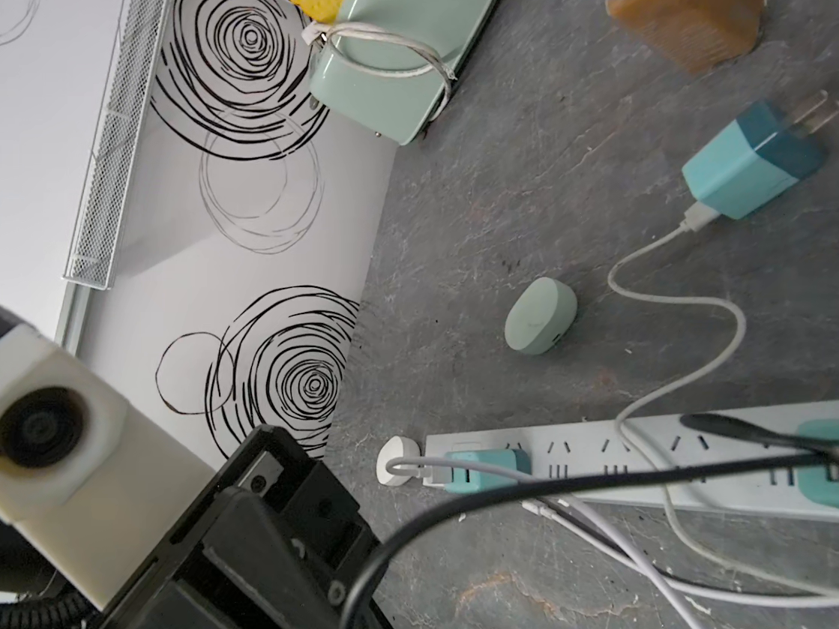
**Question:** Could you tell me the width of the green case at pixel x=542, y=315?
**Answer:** 5.1 centimeters

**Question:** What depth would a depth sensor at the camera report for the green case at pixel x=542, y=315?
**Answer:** 39.7 centimeters

